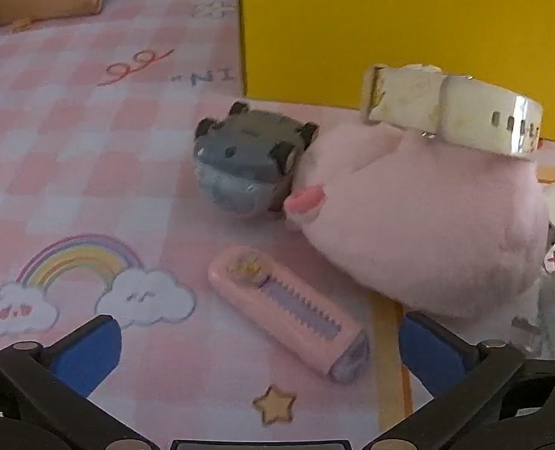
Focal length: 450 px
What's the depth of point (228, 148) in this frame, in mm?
184 mm
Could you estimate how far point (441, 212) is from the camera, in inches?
5.7 in
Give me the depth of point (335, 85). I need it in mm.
251 mm
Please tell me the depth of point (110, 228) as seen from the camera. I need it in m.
0.215 m
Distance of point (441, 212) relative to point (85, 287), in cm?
15.5 cm
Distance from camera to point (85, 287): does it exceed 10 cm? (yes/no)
Yes
